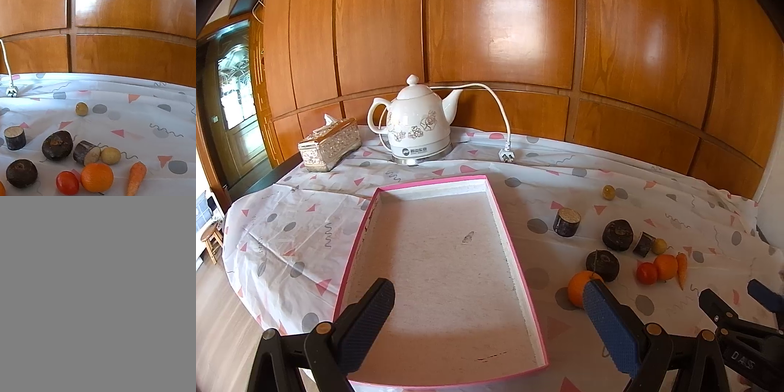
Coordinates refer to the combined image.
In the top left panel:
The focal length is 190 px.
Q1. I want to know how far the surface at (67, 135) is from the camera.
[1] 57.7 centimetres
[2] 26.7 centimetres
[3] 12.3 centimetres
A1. 2

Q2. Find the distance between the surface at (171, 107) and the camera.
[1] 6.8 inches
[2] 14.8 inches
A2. 2

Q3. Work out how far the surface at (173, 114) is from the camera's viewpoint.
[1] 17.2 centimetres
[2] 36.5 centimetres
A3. 2

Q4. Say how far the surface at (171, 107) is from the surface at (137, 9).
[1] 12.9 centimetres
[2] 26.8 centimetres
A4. 2

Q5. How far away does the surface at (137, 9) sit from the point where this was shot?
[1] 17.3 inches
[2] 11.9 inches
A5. 1

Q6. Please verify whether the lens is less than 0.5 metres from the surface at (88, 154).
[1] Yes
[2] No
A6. 1

